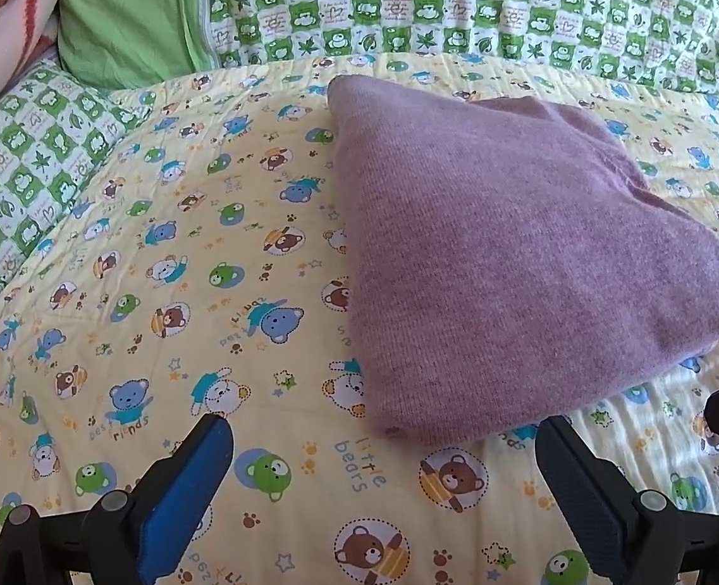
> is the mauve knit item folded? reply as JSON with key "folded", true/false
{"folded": true}
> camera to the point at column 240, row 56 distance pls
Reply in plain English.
Approximately 47.4 cm.
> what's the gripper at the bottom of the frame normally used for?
It's used for grasping and holding objects.
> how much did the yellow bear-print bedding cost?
Can't tell the price from a photo.
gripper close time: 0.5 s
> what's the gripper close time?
0.5 s
